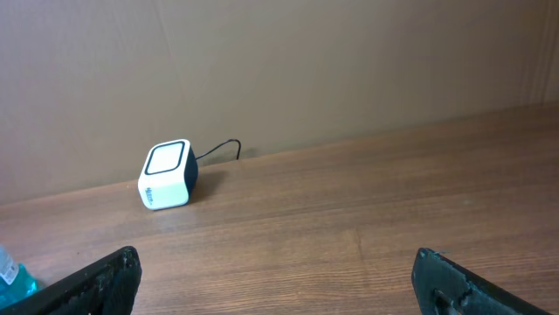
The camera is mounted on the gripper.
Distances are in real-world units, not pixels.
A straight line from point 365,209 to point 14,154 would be 32.4 in long.
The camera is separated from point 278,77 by 23.2 in.
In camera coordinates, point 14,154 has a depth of 27.0 in.
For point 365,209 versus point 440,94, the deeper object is point 440,94.
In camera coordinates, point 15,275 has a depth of 14.5 in.
